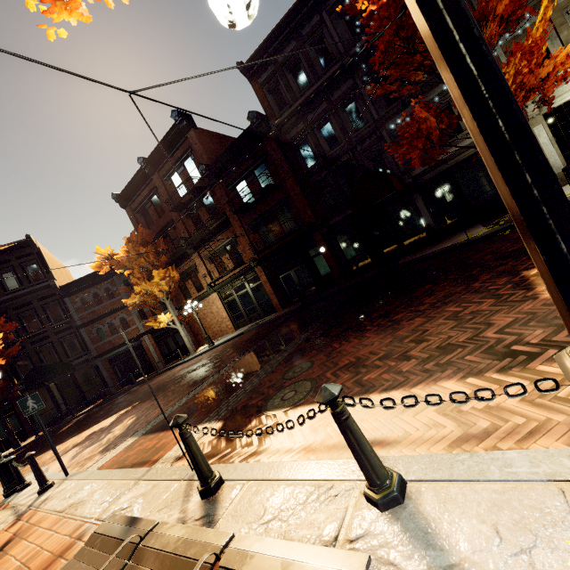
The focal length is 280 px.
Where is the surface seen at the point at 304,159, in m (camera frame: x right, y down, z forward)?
(1.15, -7.50, 17.08)

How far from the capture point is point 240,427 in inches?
184

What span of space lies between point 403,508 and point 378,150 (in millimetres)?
16204

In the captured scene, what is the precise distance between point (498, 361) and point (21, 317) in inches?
1174

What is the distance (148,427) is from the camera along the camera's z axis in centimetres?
752

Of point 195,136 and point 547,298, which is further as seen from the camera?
point 195,136

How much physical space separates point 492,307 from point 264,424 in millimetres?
3896

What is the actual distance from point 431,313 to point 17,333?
28.9m

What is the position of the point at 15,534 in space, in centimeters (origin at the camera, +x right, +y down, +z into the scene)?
(-441, 408, 466)

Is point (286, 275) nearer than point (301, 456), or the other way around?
point (301, 456)

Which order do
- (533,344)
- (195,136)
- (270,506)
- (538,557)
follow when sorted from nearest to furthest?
(538,557) < (270,506) < (533,344) < (195,136)

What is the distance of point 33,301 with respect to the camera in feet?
74.1

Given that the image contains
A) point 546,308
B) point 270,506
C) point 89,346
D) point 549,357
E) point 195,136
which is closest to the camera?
point 270,506

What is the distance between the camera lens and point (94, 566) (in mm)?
1876

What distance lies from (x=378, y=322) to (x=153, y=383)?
15750mm

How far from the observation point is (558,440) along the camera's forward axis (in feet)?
6.26

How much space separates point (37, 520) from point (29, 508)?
123 centimetres

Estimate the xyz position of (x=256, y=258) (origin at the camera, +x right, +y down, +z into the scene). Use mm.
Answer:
(-1938, -1815, 19688)

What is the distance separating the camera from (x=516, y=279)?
499cm

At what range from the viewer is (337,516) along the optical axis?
2002 mm

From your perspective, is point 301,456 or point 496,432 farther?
point 301,456

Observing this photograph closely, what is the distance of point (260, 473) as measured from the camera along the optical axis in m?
2.90

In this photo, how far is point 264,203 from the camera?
18609 mm
